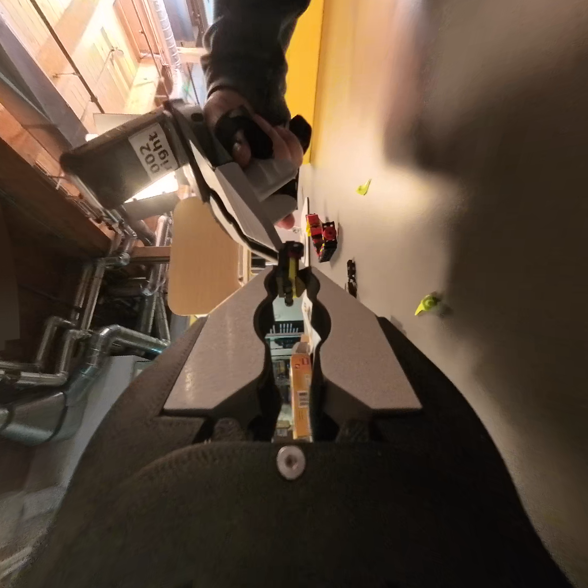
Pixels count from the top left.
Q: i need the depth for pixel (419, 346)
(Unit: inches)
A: 5.2 inches from the camera.
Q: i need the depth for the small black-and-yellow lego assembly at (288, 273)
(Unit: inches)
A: 5.1 inches from the camera.
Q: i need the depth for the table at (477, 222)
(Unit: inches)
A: 3.7 inches from the camera.
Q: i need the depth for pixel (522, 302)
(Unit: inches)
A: 3.0 inches from the camera.
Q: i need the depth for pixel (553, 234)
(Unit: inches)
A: 2.7 inches from the camera.
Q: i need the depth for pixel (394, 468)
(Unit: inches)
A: 1.9 inches from the camera.
